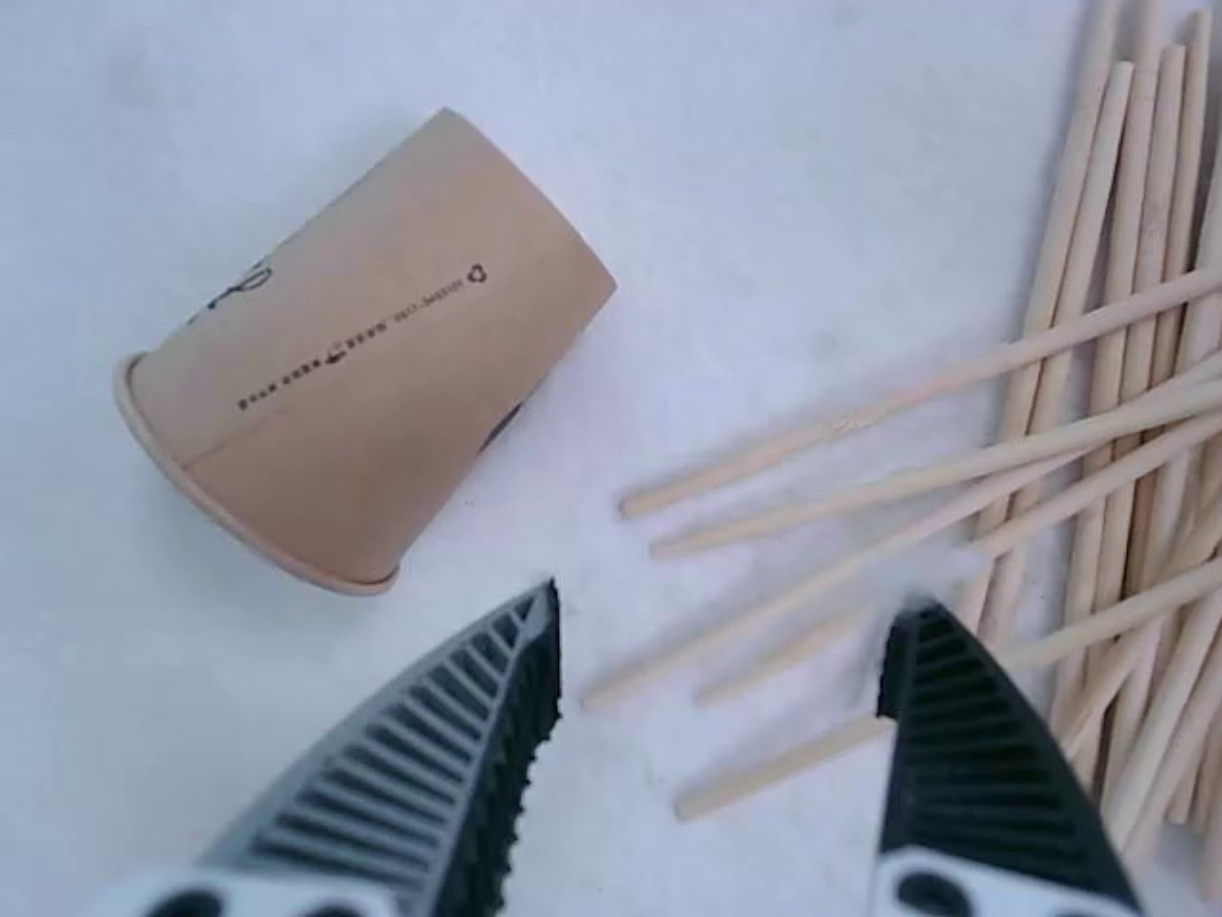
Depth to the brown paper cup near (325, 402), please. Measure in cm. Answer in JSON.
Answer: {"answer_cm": 15.9}
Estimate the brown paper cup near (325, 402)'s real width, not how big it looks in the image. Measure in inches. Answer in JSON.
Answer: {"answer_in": 2.2}
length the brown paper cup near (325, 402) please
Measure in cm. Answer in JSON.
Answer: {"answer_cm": 8.3}
